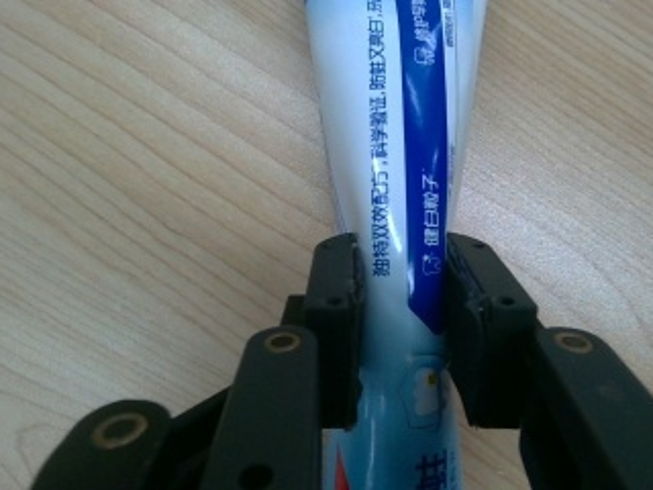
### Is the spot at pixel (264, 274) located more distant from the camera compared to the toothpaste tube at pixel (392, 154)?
yes

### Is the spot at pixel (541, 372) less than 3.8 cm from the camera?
no

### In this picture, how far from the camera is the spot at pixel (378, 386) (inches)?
Estimated at 3.5 in.

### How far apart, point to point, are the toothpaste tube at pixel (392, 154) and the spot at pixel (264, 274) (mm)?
Close to 63 mm.

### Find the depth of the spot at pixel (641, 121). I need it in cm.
Looks like 12.5 cm.

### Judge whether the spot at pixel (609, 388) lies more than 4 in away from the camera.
no

